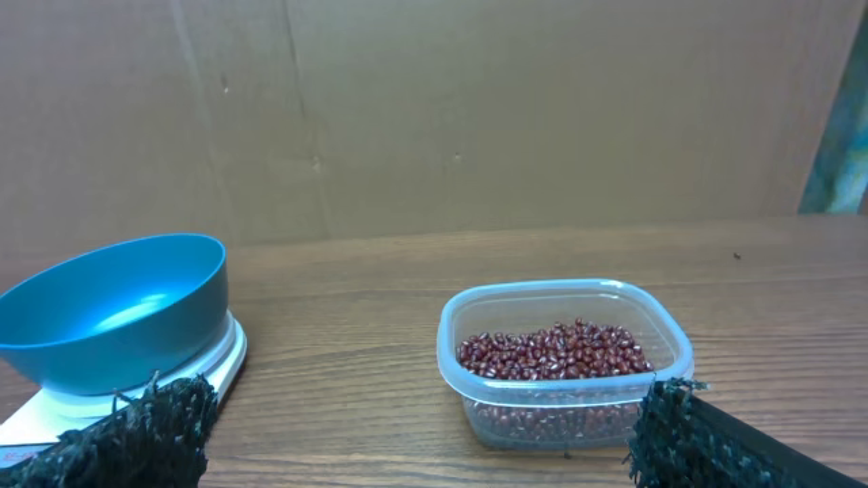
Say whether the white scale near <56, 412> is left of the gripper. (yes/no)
Yes
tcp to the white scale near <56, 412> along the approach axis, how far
16.8 centimetres
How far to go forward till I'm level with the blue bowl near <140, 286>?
28.9 centimetres
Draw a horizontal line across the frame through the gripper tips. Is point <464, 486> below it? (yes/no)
Yes
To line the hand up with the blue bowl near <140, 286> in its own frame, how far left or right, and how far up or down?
Left: 28.0 centimetres; down: 14.2 centimetres
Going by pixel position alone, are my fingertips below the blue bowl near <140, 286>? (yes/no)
Yes
